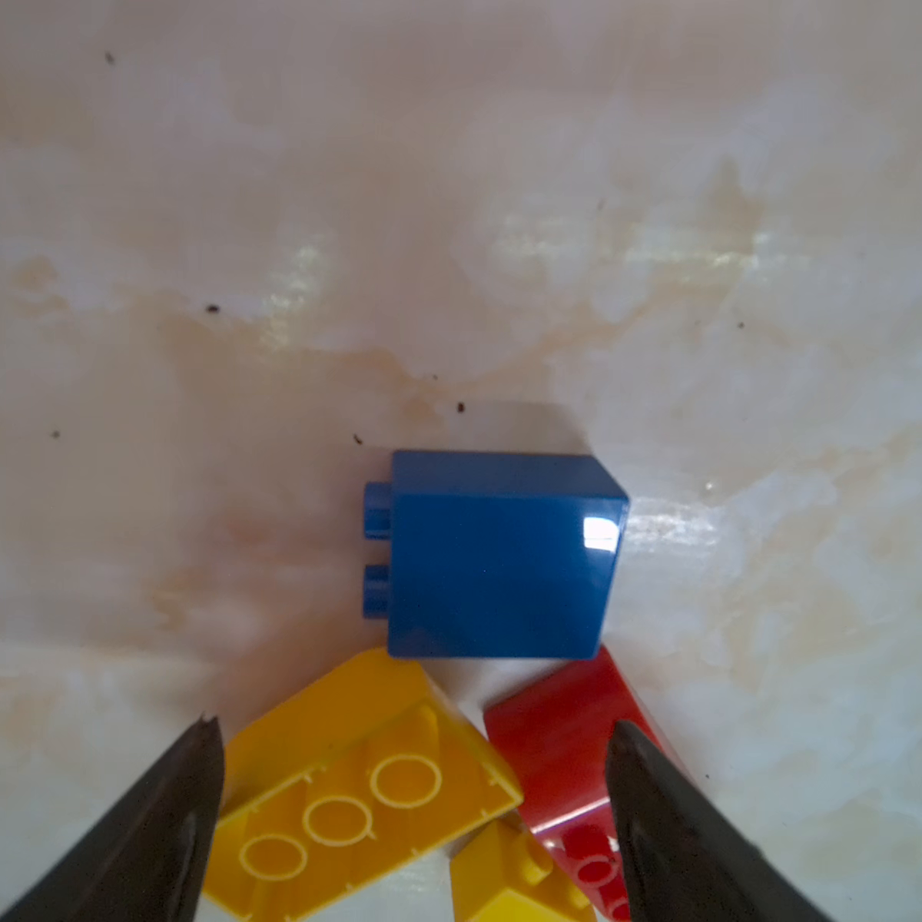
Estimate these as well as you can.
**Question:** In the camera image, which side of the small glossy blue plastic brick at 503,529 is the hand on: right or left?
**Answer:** left

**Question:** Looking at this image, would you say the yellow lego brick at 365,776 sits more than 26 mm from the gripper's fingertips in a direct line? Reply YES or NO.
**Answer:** NO.

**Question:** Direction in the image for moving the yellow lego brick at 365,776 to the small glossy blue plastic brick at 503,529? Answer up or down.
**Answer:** up

